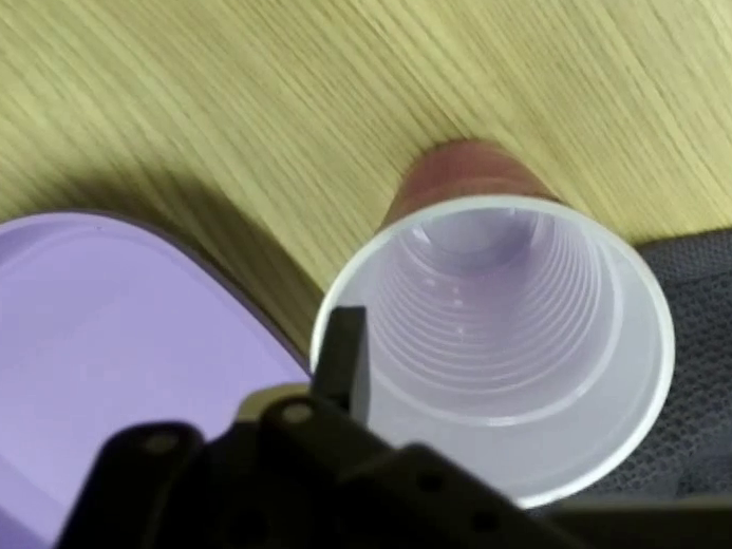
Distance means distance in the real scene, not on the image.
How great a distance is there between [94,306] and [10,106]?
85mm

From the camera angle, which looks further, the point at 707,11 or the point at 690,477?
the point at 690,477

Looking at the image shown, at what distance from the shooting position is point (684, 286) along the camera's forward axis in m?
0.310

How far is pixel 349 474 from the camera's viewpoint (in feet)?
0.319

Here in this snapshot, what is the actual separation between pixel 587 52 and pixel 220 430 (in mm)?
225

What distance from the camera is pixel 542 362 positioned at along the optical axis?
25.1cm

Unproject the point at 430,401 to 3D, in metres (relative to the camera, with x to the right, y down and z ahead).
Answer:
(0.021, 0.041, 0.247)

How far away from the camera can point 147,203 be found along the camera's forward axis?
321mm

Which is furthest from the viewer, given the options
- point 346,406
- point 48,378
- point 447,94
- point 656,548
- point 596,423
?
point 48,378

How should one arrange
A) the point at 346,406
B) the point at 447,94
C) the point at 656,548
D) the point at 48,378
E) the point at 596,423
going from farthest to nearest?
1. the point at 48,378
2. the point at 447,94
3. the point at 596,423
4. the point at 346,406
5. the point at 656,548

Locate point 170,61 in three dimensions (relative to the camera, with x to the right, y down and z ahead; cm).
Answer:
(-7.3, -8.0, 29.8)

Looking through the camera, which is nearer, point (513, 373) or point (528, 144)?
point (513, 373)

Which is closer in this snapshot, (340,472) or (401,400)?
(340,472)

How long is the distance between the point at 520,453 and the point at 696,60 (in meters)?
0.162

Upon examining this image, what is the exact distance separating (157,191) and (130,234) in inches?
1.07

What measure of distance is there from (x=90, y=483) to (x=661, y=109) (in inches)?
10.01

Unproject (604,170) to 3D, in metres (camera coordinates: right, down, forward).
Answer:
(0.095, -0.041, 0.300)

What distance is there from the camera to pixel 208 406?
35.0 centimetres

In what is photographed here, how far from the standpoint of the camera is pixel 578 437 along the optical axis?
9.07 inches

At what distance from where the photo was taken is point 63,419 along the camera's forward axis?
35.9 cm

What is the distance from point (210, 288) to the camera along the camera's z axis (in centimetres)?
30.5

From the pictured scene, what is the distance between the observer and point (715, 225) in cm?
30.5

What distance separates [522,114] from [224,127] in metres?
0.116
